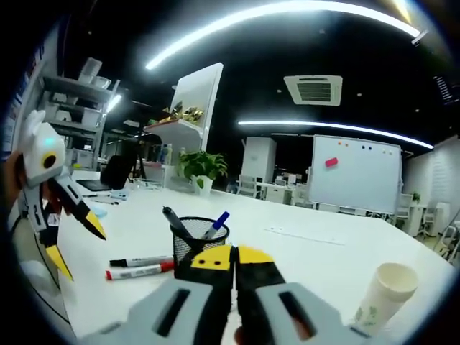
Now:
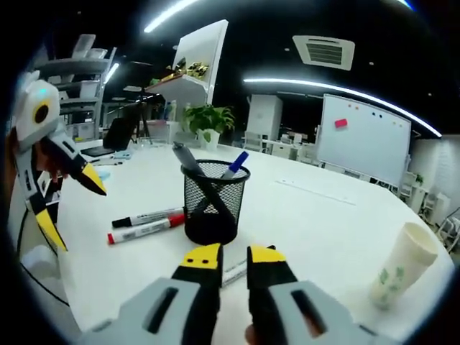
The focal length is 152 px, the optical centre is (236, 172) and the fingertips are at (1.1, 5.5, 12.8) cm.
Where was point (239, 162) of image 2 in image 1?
[222, 221]
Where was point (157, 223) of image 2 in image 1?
[149, 267]
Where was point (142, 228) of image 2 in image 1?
[137, 270]
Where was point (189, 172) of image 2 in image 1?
[176, 231]
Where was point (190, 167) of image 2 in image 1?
[177, 227]
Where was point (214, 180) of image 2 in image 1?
[196, 239]
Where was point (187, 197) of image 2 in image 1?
[175, 247]
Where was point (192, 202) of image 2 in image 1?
[180, 252]
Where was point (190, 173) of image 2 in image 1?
[178, 232]
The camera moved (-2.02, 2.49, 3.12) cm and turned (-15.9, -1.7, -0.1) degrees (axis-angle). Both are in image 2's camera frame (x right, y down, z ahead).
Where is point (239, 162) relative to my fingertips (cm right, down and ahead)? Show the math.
In image 1: (222, 221)
Lens distortion: too large to triangulate
Depth ≈ 21.2 cm
Right of the camera = (x - centre x) · depth / focal length = (239 - 236) · 21.2 / 152 = 0.4 cm
Down from the camera = (y - centre y) · depth / focal length = (162 - 172) · 21.2 / 152 = -1.4 cm
From the fingertips = (right, down, depth) - fingertips = (0.4, -1.4, 21.2) - (1.1, 5.5, 12.8) = (-0.7, -6.9, 8.4) cm
If I closed now, would that point be between the fingertips? no
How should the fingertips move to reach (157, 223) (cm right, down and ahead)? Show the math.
In image 1: (149, 267)
Lens distortion: too large to triangulate
Depth ≈ 18.5 cm
Right of the camera ≈ -11.3 cm
Down from the camera ≈ 7.3 cm
From the fingertips = (right, down, depth) - fingertips = (-11.3, 7.3, 18.5) - (1.1, 5.5, 12.8) = (-12.4, 1.8, 5.7) cm
If I closed now, would that point be between the fingertips? no
